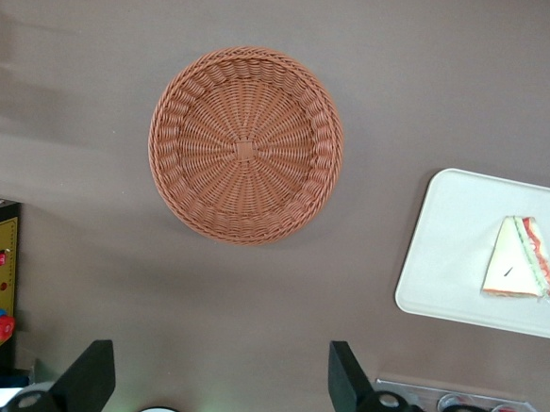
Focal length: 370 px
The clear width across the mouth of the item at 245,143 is 27.5 cm.
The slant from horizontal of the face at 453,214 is 0 degrees.
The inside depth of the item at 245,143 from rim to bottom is 4.5 cm.
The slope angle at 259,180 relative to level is 2 degrees.
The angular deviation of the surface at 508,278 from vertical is 88 degrees.
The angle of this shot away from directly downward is 11 degrees.
